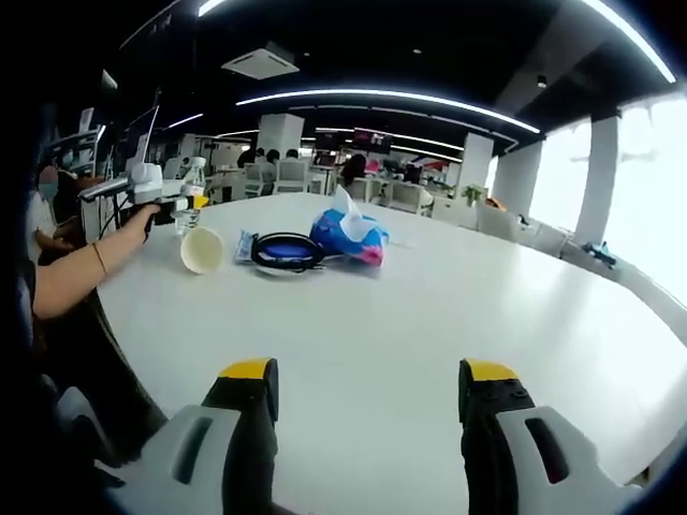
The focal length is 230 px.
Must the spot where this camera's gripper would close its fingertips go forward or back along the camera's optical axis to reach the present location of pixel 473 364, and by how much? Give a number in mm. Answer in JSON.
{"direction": "back", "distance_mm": 33}

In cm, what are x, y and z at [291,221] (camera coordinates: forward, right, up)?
(64.0, -21.0, 11.7)

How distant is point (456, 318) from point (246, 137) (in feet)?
19.419

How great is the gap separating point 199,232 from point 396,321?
326 mm

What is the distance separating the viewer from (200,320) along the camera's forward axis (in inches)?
8.21

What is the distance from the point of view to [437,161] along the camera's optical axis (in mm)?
4852

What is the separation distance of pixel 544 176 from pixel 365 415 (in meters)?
4.432

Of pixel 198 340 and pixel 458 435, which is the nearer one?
pixel 458 435

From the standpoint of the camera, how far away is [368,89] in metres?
3.312

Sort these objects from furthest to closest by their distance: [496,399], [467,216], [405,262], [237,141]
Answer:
[237,141] → [467,216] → [405,262] → [496,399]

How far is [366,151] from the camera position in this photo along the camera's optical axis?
327.3 cm

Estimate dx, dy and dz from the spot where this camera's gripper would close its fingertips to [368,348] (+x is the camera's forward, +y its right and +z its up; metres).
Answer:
(0.105, -0.005, -0.039)

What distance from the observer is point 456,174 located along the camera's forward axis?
4.839 meters

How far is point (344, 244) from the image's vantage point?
38.6cm

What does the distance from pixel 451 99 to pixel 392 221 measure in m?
3.802

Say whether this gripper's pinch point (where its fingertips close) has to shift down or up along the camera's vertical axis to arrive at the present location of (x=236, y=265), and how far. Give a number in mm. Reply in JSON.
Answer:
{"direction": "up", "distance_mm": 48}

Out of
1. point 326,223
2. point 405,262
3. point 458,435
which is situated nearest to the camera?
point 458,435

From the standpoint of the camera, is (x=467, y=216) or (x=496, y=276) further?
(x=467, y=216)

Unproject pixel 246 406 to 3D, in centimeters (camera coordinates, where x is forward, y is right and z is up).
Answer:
(6.3, -4.3, -5.3)

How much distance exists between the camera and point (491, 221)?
1478 millimetres

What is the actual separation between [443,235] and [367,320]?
62.4 cm

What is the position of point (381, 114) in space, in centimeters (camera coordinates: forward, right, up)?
(447.7, 44.0, 342.4)

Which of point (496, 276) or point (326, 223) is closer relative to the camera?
point (326, 223)

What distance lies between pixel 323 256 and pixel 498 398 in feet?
1.158

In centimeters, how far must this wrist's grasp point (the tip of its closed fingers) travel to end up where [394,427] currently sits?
8.2

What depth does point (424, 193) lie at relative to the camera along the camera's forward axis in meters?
2.710

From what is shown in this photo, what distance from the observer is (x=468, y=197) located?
3060 millimetres
